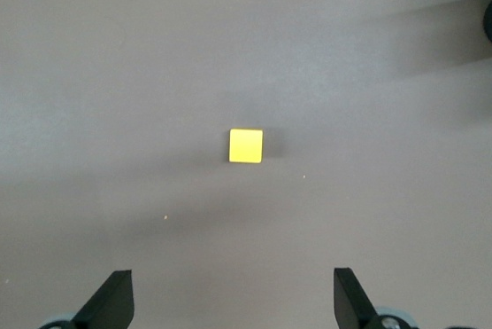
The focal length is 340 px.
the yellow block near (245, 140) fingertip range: 14.5 inches
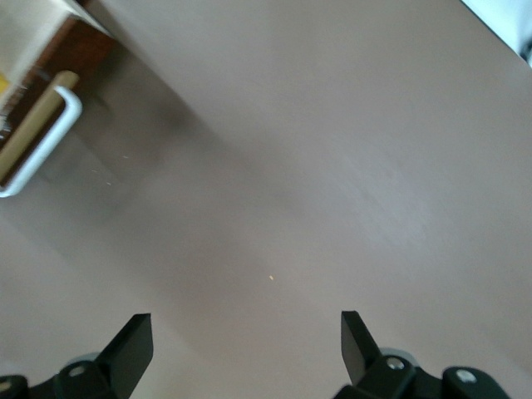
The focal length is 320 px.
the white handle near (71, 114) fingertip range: 14.5 inches
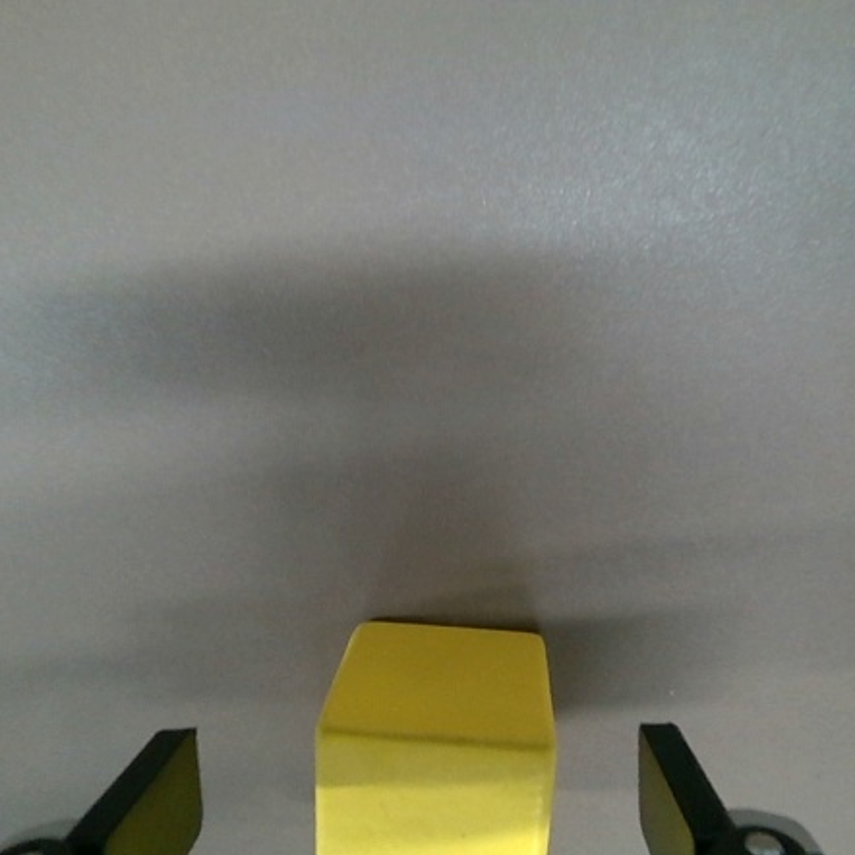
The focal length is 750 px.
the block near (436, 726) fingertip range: 0.5 inches
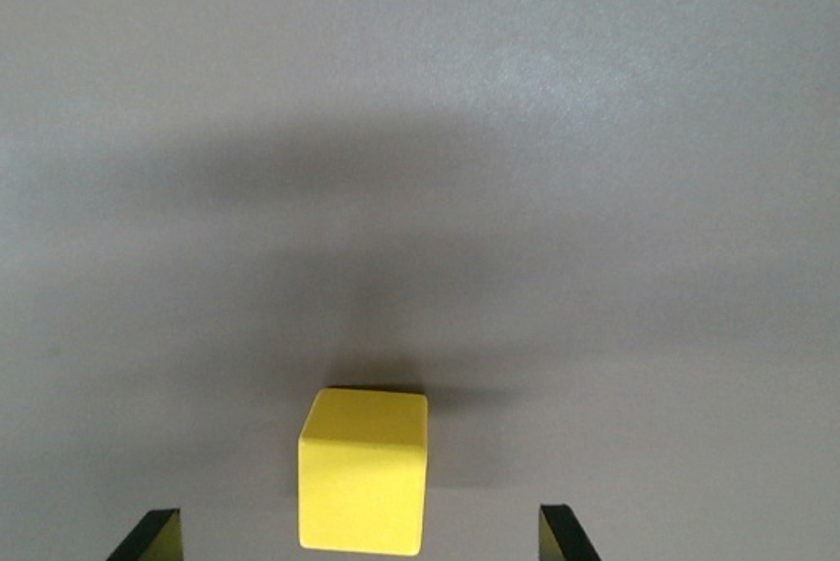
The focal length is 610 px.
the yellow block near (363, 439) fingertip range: 2.8 inches
